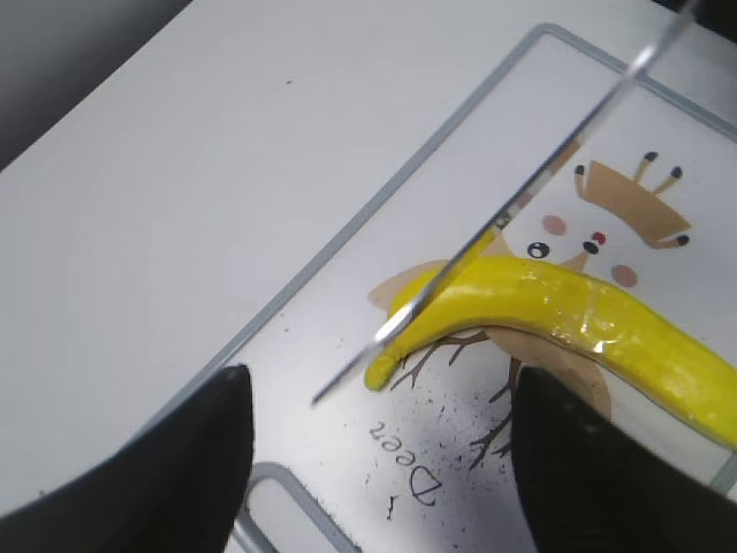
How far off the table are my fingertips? approx. 177 millimetres
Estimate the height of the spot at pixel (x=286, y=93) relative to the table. approx. 0 millimetres
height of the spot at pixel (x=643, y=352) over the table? approx. 33 millimetres
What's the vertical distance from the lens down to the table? approx. 300 millimetres
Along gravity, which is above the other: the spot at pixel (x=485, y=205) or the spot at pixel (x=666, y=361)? the spot at pixel (x=666, y=361)
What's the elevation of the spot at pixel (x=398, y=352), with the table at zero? approx. 17 millimetres
